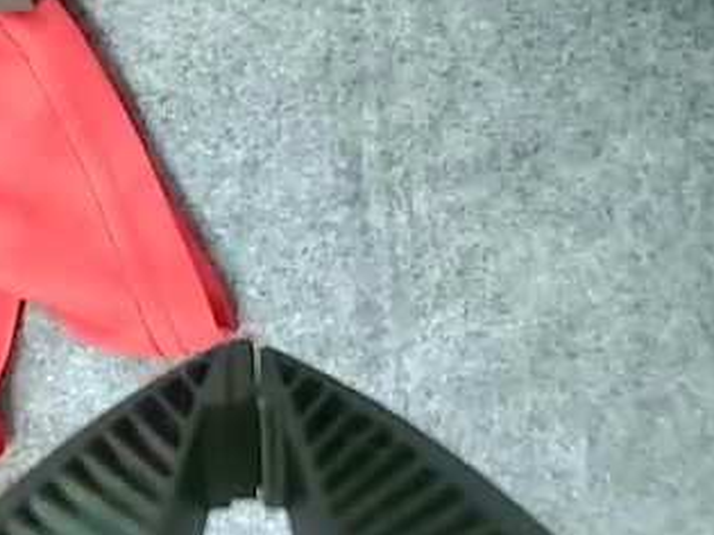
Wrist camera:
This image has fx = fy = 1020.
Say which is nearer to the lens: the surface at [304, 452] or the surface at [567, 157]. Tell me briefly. The closer one is the surface at [304, 452].
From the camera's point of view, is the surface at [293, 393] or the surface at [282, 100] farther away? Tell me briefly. The surface at [282, 100], by depth.
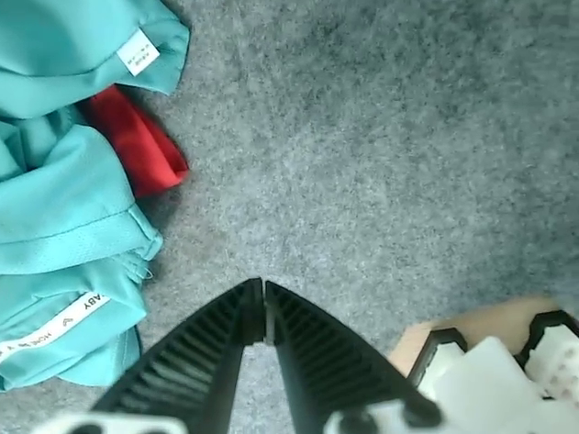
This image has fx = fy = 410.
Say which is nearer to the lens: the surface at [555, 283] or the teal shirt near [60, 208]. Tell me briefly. The closer one is the teal shirt near [60, 208].
